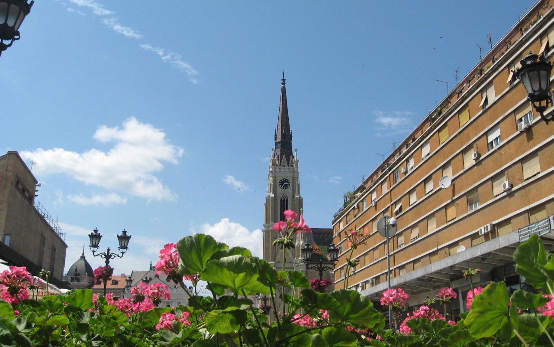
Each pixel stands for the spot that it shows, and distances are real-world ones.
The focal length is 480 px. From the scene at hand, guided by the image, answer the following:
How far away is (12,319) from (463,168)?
25144mm

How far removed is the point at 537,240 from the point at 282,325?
1221 millimetres

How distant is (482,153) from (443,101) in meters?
7.24

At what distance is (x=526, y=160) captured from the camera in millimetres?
20344

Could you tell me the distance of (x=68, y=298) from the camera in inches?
143

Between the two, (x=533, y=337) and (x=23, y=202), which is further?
(x=23, y=202)

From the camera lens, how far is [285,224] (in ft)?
9.06

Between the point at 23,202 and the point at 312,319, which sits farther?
the point at 23,202

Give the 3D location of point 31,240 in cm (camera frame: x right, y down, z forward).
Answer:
(-2071, 565, 4038)

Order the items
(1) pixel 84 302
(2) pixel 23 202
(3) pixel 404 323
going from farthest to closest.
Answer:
(2) pixel 23 202
(3) pixel 404 323
(1) pixel 84 302

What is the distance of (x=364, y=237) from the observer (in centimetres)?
362

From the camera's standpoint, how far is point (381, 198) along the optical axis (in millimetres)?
37250

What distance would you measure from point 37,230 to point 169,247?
45802 mm

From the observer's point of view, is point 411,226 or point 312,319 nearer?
point 312,319

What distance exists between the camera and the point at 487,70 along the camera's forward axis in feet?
76.6

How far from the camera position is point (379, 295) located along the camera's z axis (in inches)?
1348

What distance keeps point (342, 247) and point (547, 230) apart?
1309 inches

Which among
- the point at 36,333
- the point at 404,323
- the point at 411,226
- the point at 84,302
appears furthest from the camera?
the point at 411,226

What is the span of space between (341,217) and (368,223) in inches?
402

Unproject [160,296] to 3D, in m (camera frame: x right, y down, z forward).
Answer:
(-1.17, 1.23, 4.79)

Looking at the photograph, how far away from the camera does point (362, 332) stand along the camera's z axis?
4.16m

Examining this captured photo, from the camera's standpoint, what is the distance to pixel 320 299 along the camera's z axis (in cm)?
239

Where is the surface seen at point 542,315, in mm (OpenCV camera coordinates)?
(1156, 616, 2078)
